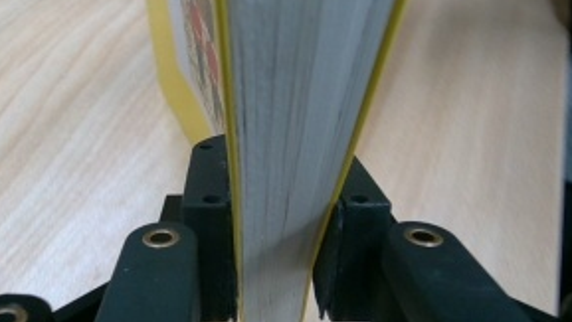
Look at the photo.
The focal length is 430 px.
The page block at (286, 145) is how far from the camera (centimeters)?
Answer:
6.3
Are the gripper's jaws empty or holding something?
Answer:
They are holding something between them.
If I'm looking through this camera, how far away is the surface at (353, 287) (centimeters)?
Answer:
8.2
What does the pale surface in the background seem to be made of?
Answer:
Light wood or wood-look laminate
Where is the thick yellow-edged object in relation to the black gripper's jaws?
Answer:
Between the two jaws
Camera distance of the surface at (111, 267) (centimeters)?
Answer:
14.7
